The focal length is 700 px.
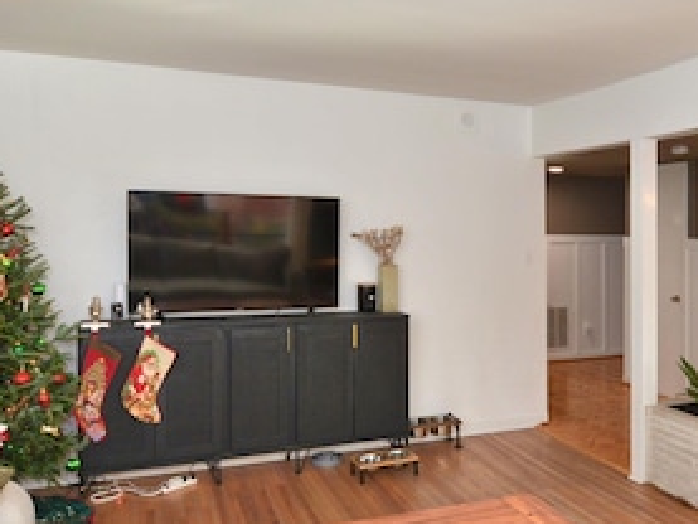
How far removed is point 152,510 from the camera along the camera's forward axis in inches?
157

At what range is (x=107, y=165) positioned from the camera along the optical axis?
454cm

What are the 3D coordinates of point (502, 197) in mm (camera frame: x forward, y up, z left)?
(5361, 503, -1231)

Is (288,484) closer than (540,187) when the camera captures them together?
Yes

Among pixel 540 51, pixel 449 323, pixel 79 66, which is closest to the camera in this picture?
pixel 540 51

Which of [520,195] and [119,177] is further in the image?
[520,195]

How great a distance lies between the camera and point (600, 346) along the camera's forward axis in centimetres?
851

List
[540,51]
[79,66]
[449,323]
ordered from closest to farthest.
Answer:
1. [540,51]
2. [79,66]
3. [449,323]

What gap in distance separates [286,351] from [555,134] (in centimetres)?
250

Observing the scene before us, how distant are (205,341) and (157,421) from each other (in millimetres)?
527

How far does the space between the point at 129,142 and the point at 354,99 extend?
151 centimetres

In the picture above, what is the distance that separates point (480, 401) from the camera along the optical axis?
532 cm

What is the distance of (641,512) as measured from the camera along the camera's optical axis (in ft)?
12.1

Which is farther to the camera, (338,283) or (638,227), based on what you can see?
(338,283)

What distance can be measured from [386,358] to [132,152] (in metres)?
2.09

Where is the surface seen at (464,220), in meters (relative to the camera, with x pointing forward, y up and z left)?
(5.28, 0.32, -0.92)

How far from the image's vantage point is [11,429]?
11.7ft

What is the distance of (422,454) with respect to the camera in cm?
485

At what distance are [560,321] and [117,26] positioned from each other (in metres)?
6.30

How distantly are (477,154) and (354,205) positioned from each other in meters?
1.07

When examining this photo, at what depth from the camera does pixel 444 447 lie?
5007 millimetres

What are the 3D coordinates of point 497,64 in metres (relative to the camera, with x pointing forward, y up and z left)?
(4.04, 1.17, -0.90)

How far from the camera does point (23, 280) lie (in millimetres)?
3744
